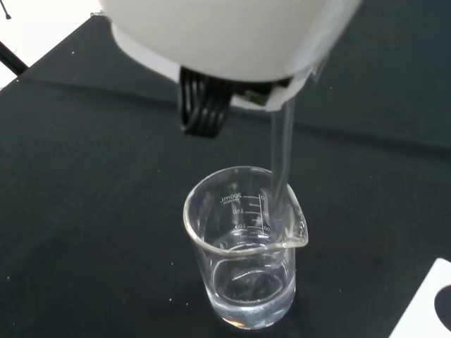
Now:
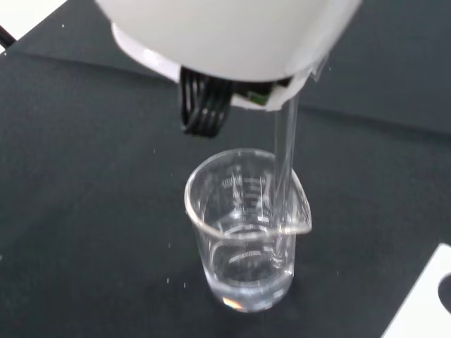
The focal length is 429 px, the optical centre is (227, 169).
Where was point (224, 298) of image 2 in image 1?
[226, 316]
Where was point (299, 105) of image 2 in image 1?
[301, 124]
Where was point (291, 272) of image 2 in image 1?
[292, 290]
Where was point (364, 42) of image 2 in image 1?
[365, 61]
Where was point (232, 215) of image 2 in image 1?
[233, 233]
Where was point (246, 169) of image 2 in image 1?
[244, 186]
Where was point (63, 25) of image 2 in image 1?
[73, 52]
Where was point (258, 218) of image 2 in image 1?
[259, 235]
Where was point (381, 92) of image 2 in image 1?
[382, 109]
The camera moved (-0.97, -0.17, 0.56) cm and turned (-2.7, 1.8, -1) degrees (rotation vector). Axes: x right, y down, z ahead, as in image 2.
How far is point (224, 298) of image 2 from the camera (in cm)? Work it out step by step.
Same point in image 1: (226, 316)
Lens distortion: small
With the camera's turn undone = (226, 316) rotated by (2.7, -1.8, 1) degrees = (210, 294)
Shift in x = 210 - 224 = -14 px
Pixels from centre = 210 - 227 = -17 px
Depth = (focal length * move right - pixels from centre * move ahead) / shift = (429 * (-0.97) - (-17) * 0.56) / (-14) = (-416.13 - (-9.52)) / (-14) = -406.61 / (-14) = 29.0 cm
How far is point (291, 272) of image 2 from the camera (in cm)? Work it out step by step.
Same point in image 1: (292, 290)
Lens distortion: small
With the camera's turn undone = (292, 290) rotated by (2.7, -1.8, 1) degrees = (276, 269)
Shift in x = 276 - 291 = -15 px
Pixels from centre = 276 - 227 = 49 px
Depth = (focal length * move right - pixels from centre * move ahead) / shift = (429 * (-0.97) - 49 * 0.56) / (-15) = (-416.13 - 27.44) / (-15) = -443.57 / (-15) = 29.6 cm
